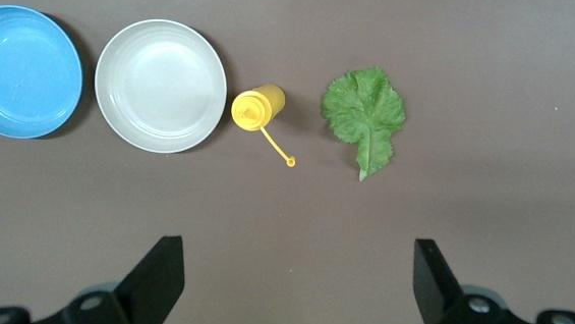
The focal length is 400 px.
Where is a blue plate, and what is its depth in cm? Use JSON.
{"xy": [39, 57], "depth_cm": 59.4}
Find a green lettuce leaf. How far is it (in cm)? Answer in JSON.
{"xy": [362, 108], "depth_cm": 58.6}
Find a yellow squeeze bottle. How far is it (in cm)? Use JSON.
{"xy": [254, 108], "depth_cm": 45.0}
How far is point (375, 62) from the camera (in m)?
0.592
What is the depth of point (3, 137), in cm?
62.4
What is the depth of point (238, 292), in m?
0.647
